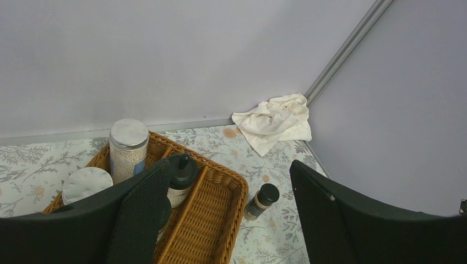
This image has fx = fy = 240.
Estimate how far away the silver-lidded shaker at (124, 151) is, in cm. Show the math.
True size ≈ 5.7 cm
Edge pixels: (109, 151), (146, 151)
Size in the image = 146 - 109 = 37 px
Distance = focal length · true size / size in the image = 240 · 5.7 / 37 = 37.0 cm
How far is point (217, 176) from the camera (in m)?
0.53
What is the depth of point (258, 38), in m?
0.53
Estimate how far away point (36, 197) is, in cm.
41.0
